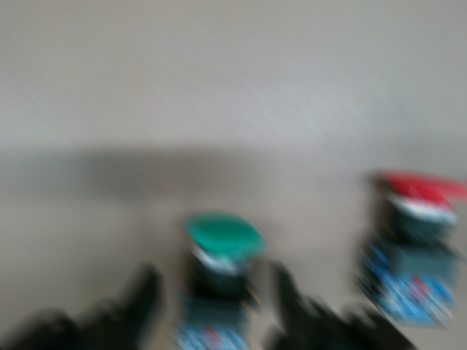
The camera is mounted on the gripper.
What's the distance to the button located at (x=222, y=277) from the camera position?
Maybe 143 mm.
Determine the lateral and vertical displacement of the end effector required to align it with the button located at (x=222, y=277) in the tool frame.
Adjust 4 mm to the right and 11 mm up.
